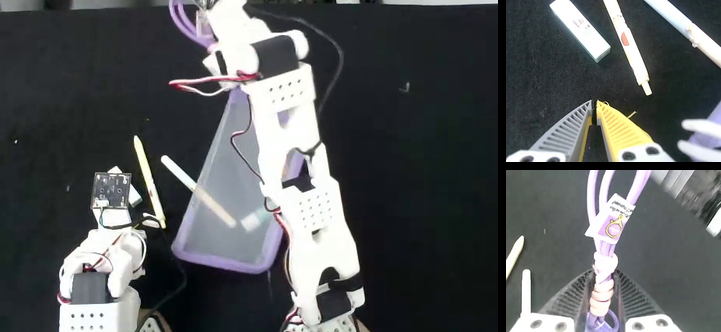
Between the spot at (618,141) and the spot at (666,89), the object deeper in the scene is the spot at (666,89).
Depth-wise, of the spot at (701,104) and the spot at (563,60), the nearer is the spot at (701,104).
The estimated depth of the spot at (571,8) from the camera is 16.3 centimeters.
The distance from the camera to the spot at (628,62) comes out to 16.1 centimeters.
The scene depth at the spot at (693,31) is 15.2 centimeters.
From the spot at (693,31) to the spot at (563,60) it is 13.9 centimeters.
